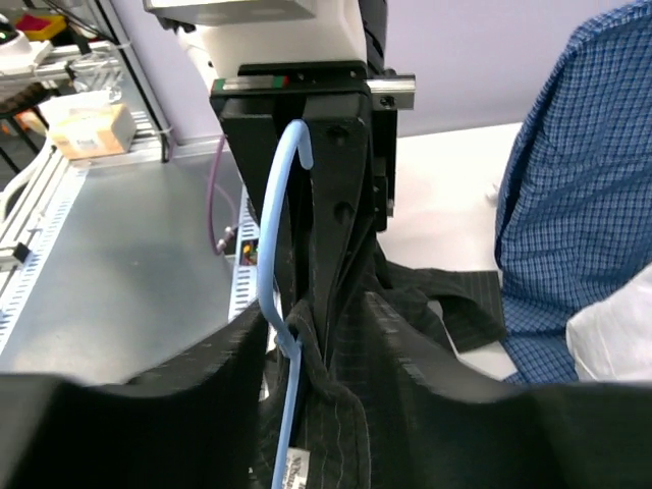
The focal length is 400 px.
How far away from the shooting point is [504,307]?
0.528 m

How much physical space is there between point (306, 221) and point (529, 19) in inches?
28.71

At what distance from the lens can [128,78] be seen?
0.730 meters

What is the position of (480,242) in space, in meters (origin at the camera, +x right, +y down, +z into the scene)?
(0.234, -0.007, 0.603)

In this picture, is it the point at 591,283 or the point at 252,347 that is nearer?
the point at 252,347

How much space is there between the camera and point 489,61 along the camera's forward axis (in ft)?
2.411

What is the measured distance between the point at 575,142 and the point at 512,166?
60 millimetres

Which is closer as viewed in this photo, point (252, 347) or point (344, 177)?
point (252, 347)

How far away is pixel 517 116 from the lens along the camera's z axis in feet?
2.637

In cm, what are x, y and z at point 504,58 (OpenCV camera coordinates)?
(33.1, -35.0, 73.1)

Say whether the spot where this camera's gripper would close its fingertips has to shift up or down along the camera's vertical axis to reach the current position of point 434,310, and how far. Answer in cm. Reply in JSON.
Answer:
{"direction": "down", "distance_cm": 5.9}

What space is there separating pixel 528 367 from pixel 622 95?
11.90 inches

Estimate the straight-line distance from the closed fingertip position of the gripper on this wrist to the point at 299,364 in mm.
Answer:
44

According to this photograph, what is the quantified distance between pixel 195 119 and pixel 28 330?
1.562 ft

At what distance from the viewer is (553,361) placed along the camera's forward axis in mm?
462

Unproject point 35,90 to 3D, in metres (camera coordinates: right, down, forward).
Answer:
(-0.827, -0.449, 1.122)

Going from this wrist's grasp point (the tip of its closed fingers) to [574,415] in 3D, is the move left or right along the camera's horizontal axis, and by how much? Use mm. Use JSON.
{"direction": "right", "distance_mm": 24}

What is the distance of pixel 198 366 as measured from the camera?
0.084 metres

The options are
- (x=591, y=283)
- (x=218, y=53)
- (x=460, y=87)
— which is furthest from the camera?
(x=460, y=87)

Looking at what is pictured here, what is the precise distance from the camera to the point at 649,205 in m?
0.409

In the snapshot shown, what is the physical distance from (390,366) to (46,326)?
26.72 inches

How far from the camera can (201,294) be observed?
60.3cm

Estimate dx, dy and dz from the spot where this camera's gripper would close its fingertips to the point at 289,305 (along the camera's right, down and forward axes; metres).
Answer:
(-0.012, 0.005, 0.030)

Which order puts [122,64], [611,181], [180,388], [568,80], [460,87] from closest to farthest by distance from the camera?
[180,388], [568,80], [611,181], [122,64], [460,87]

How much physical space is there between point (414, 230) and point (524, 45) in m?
0.410

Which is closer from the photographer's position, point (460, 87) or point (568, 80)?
point (568, 80)

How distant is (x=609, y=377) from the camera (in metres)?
0.349
